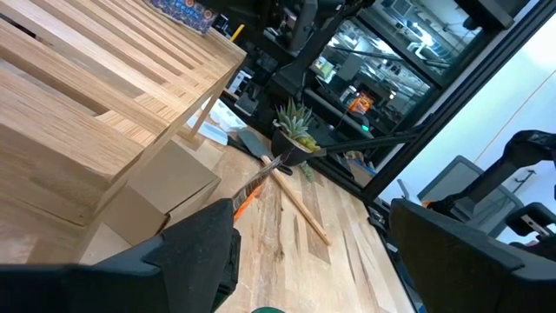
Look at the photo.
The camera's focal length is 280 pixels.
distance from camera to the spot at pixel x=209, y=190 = 33 cm
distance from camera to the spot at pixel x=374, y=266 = 54 cm
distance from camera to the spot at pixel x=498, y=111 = 225 cm
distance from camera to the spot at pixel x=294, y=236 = 45 cm
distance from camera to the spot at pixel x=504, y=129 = 222 cm
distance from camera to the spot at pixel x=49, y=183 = 7 cm
